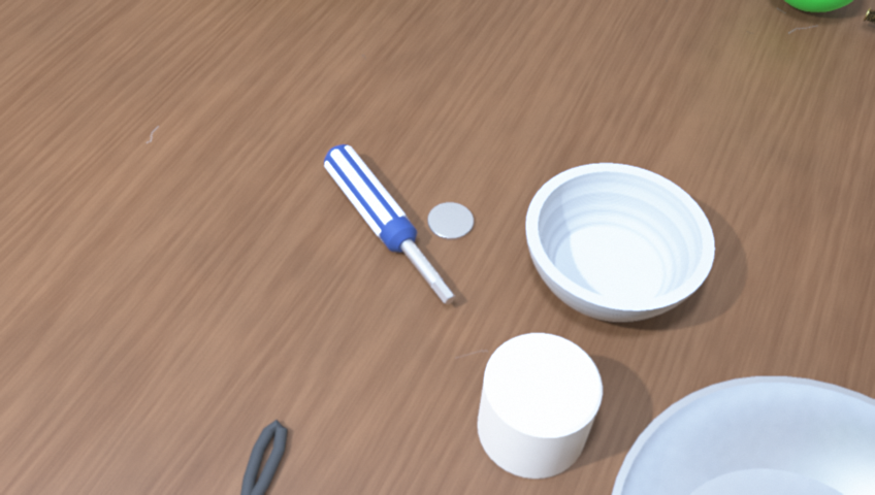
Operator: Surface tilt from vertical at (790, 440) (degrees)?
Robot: 45
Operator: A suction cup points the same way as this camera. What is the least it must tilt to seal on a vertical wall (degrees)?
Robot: 52
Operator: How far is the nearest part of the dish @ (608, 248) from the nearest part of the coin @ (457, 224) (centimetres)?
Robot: 3.1
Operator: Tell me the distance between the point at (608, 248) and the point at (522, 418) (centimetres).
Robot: 11.3
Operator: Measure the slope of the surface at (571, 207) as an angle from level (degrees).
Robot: 63
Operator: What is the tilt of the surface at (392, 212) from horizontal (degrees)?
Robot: 8
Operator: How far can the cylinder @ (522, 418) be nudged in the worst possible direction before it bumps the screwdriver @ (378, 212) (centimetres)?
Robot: 4.1
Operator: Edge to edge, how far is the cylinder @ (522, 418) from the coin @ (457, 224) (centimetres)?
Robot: 7.4
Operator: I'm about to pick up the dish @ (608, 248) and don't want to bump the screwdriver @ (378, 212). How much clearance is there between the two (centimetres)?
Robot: 3.5
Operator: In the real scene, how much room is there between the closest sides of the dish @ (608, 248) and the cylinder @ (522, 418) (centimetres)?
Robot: 2.4
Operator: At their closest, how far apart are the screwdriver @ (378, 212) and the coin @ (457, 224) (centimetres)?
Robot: 1.0
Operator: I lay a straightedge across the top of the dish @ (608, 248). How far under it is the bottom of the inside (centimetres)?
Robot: 2.4
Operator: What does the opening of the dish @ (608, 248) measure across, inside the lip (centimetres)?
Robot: 6.7
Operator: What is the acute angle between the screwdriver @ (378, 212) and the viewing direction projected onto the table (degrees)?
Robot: 36
